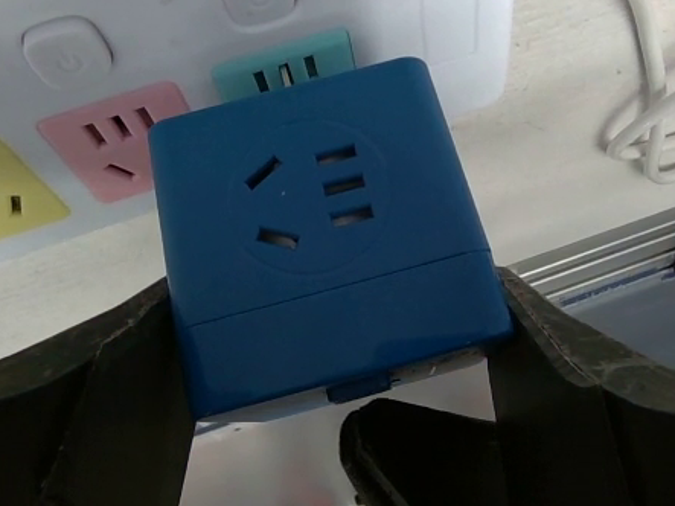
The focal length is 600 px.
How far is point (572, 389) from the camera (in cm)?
8.0
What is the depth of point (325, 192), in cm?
11.6
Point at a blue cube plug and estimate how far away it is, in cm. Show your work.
Pixel: (329, 265)
Edges: (167, 278), (471, 200)
Apparent span = √((471 − 167)² + (278 − 200)²) = 314 px
Physical span ≈ 5.8 cm
Depth = focal length × physical span ÷ apparent span = 600 × 5.8 ÷ 314 = 11.1 cm
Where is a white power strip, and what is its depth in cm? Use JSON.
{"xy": [63, 5], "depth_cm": 12.3}
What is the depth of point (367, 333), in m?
0.105
